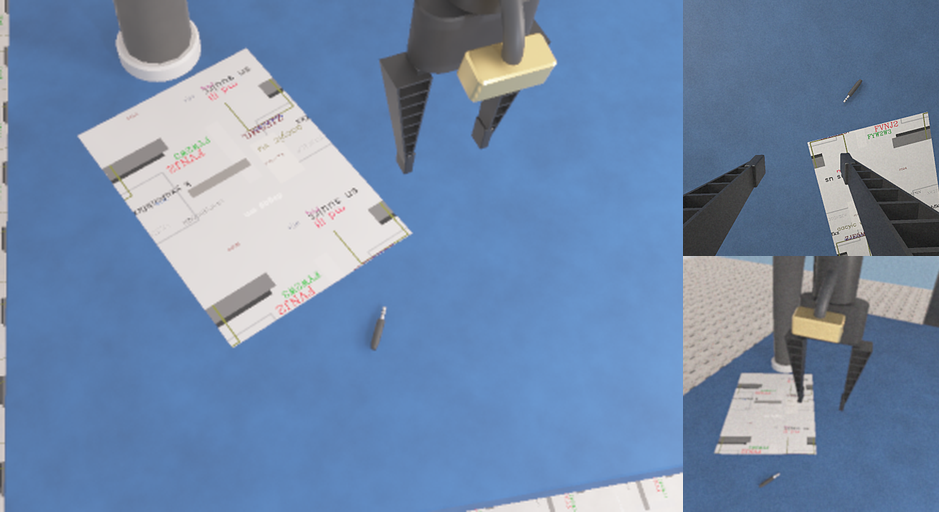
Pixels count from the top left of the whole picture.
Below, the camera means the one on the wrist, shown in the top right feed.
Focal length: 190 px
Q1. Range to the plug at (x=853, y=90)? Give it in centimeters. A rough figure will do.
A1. 29 centimeters.

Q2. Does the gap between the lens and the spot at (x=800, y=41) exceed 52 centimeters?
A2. No.

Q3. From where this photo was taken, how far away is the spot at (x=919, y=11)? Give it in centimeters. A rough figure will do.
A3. 28 centimeters.

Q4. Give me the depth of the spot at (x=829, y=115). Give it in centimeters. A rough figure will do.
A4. 31 centimeters.

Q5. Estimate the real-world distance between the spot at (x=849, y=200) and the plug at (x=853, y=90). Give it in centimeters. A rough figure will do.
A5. 19 centimeters.

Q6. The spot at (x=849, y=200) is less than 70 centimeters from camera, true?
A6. Yes.

